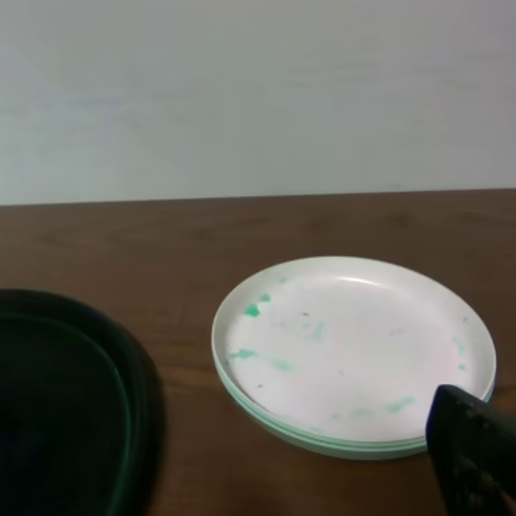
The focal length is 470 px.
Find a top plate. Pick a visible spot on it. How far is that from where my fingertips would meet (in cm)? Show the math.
Where the fingertips would meet: at (189, 427), depth ≈ 9.5 cm
Top plate: at (353, 351), depth ≈ 32.8 cm
Ahead = object depth − fingertip depth = 32.8 − 9.5 = 23.3 cm
Right of the fingertips ≈ 11.5 cm
Down from the fingertips ≈ 3.3 cm
Distance = √(ahead² + right² + down²) = √(23.3² + 11.5² + 3.3²) = 26.2 cm
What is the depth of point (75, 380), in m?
0.35
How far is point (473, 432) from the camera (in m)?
0.08
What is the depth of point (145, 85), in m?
0.56
